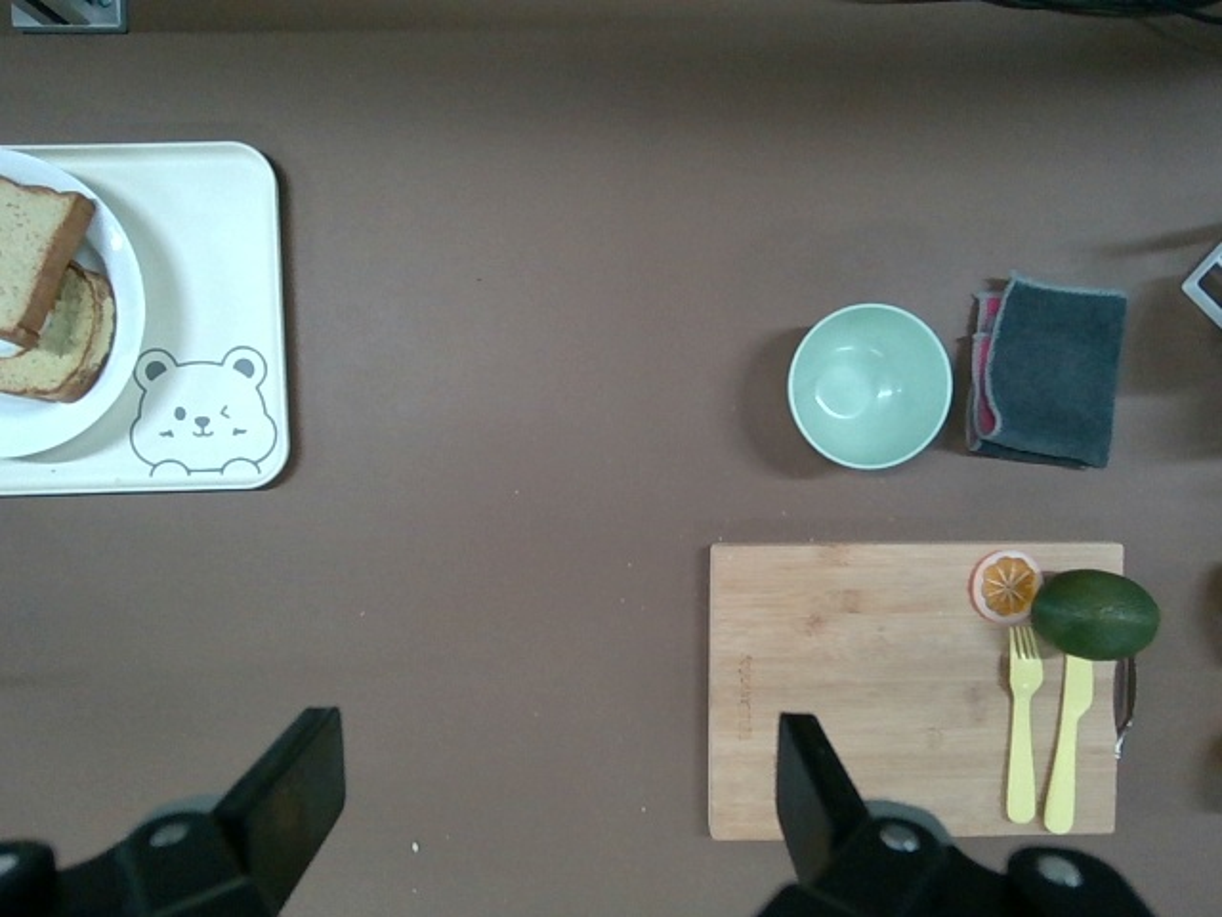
> How wide is the orange slice, for grasping purposes in inches?
2 in
